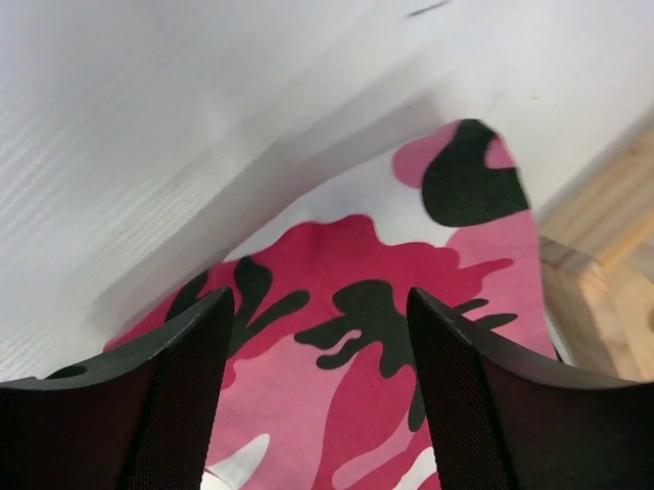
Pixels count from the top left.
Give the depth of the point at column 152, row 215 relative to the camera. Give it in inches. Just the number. 7.3
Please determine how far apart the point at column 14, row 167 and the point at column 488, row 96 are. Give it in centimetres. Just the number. 23.1
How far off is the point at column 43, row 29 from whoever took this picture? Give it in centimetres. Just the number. 14.8
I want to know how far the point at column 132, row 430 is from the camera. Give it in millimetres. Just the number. 71
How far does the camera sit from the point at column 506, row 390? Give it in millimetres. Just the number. 70
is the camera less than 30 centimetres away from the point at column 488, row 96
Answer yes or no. Yes.
